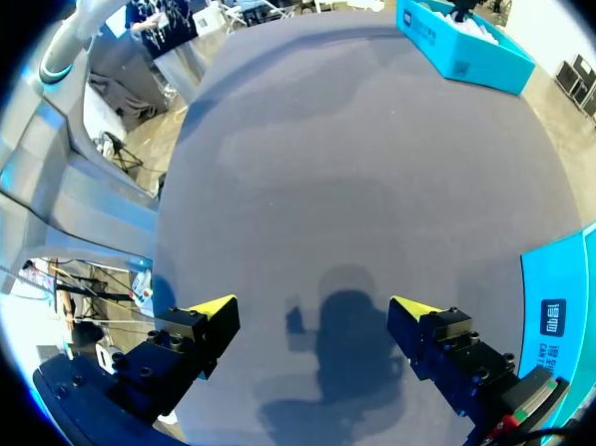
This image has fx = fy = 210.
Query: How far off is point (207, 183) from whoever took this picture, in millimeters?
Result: I'd say 348 mm.
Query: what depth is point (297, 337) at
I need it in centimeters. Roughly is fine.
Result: It's 24 cm away.
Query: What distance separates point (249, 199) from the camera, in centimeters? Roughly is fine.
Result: I'd say 32 cm.
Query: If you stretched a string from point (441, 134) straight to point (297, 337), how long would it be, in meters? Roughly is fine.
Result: Around 0.39 m.
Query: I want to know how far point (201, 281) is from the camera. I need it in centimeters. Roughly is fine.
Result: I'd say 30 cm.
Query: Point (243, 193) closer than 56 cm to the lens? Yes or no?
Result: Yes
